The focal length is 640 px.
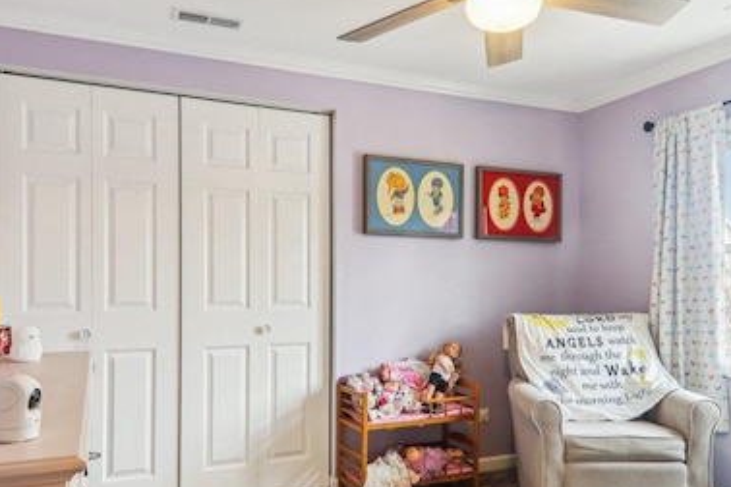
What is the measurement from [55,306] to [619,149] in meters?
3.24

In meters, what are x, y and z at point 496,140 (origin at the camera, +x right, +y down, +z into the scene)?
(0.82, -0.63, 4.00)

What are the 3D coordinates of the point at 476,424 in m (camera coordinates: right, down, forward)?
(0.60, 0.98, 3.33)

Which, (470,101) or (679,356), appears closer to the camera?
(679,356)

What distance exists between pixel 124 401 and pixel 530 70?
278 cm

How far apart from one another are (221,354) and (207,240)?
588 mm

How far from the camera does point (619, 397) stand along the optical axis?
3061 mm

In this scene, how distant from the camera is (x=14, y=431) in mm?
1019

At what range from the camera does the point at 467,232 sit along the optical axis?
3.86 meters

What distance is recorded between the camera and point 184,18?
3028mm

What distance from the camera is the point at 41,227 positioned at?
301 centimetres

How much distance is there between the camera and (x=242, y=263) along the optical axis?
11.0 feet

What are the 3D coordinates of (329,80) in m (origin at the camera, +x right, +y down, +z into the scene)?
(-0.19, -0.87, 3.57)

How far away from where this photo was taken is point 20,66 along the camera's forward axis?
3.00 metres

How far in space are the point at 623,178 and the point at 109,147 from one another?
2.87 meters

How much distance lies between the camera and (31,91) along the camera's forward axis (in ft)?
10.0

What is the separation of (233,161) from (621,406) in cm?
233

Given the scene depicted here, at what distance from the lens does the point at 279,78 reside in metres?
3.47

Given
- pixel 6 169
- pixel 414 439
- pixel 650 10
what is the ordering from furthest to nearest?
pixel 414 439 > pixel 6 169 > pixel 650 10

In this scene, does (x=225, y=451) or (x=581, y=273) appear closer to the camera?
(x=225, y=451)

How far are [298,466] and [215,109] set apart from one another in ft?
6.35

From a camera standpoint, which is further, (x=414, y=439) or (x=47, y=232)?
(x=414, y=439)

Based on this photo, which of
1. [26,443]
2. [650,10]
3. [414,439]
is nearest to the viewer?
[26,443]
